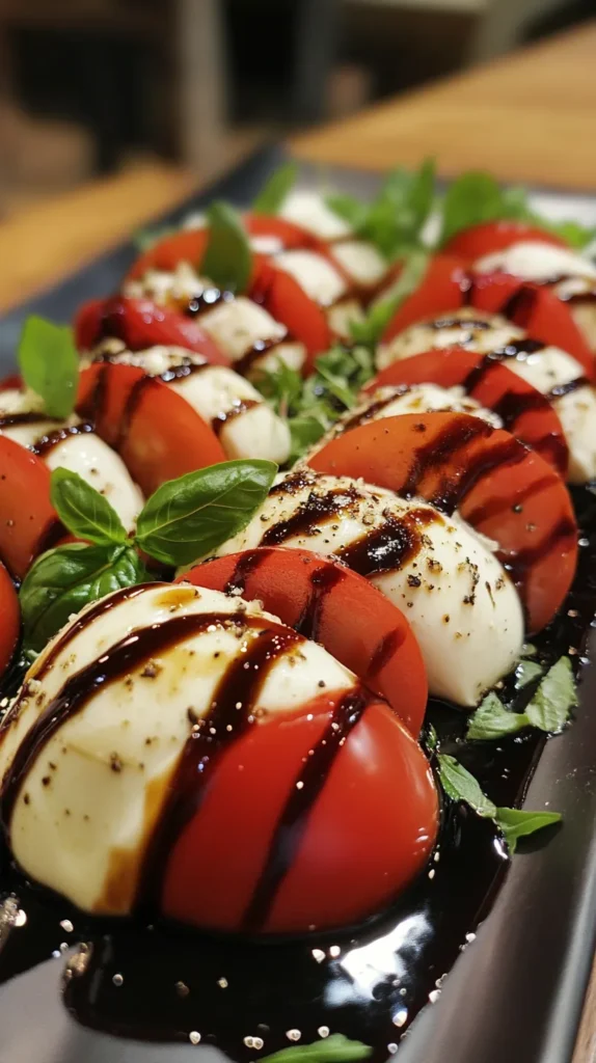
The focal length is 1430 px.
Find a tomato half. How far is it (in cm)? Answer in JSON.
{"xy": [305, 827], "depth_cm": 24.6}
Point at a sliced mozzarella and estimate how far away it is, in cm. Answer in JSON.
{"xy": [417, 581], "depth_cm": 28.5}
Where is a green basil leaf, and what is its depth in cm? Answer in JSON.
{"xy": [201, 510], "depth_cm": 28.8}
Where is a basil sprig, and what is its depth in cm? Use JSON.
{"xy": [117, 552], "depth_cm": 29.7}
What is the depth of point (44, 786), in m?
0.252
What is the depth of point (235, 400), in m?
0.347
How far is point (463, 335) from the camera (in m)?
0.375
